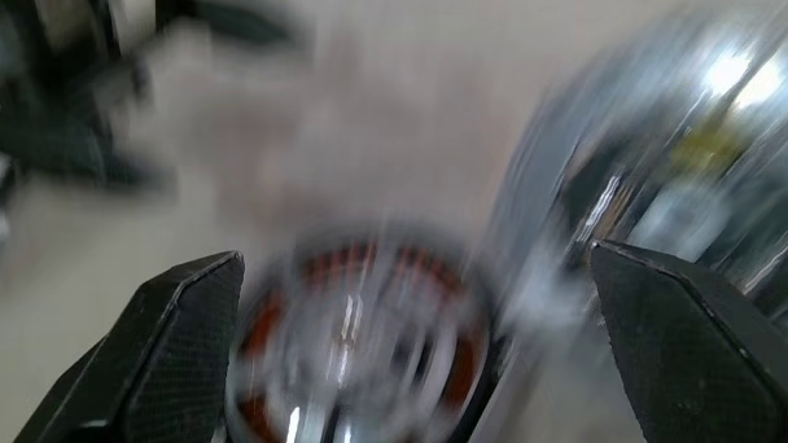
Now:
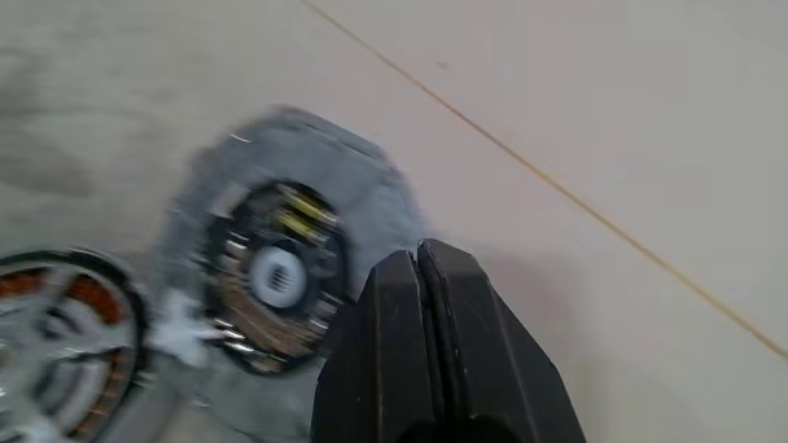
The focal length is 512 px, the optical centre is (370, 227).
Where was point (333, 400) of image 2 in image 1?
on the gripper
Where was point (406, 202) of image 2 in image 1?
moved
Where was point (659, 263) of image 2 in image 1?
out of view
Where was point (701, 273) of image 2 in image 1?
out of view
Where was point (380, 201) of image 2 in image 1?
moved
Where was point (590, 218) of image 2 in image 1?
out of view
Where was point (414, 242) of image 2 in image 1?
moved
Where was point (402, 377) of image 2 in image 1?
on the gripper
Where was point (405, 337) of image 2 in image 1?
on the gripper
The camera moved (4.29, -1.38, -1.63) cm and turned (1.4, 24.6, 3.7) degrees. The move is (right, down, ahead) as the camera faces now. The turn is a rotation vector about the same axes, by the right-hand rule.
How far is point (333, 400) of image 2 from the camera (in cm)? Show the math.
In image 1: it moves with the camera, so can't triangulate
Estimated depth ≈ 6.3 cm
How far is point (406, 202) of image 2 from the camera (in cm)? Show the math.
In image 1: it moved, so can't triangulate
Estimated depth ≈ 10.8 cm
